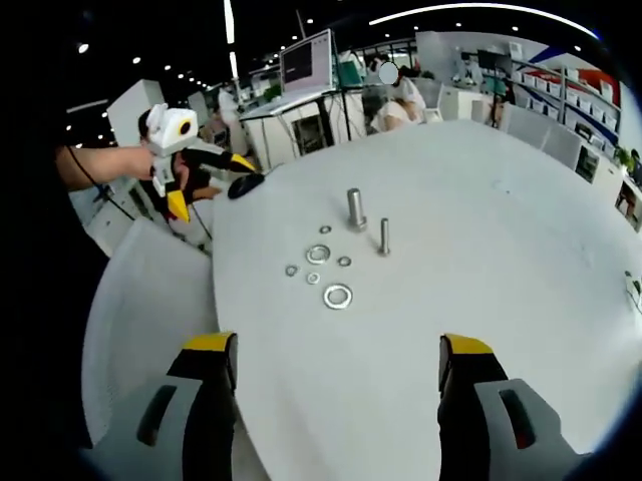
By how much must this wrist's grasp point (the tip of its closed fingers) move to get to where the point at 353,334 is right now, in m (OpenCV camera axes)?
(0.023, 0.035, 0.092)

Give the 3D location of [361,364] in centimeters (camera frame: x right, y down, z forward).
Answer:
(3.3, 12.1, 19.1)

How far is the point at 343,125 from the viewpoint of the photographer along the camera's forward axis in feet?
5.85

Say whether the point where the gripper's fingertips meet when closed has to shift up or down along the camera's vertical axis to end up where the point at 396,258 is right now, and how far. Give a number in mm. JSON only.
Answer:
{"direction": "up", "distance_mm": 44}

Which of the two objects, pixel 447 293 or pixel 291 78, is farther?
pixel 291 78

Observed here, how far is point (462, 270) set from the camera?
241 millimetres

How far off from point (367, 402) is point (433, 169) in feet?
1.55

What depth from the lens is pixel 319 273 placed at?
0.942 ft

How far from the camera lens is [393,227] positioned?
32.0cm

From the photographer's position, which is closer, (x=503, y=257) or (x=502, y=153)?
(x=503, y=257)

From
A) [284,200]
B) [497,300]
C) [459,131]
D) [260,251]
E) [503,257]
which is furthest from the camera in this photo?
[459,131]

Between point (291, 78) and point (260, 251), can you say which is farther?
point (291, 78)

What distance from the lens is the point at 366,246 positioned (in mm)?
306

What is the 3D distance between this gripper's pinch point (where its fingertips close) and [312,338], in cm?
10.8

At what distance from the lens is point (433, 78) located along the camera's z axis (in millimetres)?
2386

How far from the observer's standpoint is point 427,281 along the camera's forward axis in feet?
0.80

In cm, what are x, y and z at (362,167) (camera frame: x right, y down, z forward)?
(8.2, -18.7, 48.7)

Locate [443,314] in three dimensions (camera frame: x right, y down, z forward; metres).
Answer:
(0.131, 0.078, 0.208)

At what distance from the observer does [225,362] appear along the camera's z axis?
0.07 meters

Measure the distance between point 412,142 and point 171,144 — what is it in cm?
62.3

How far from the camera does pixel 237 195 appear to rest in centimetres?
49.0

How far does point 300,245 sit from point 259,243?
0.08 metres

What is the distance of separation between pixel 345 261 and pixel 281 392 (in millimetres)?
188

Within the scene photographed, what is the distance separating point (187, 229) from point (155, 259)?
1.02 m

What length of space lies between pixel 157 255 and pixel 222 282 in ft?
0.39

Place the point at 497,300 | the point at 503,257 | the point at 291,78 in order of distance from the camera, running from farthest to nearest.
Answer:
the point at 291,78 > the point at 503,257 > the point at 497,300

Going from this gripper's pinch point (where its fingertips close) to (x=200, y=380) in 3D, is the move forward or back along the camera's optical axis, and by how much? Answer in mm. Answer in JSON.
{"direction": "back", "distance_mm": 65}
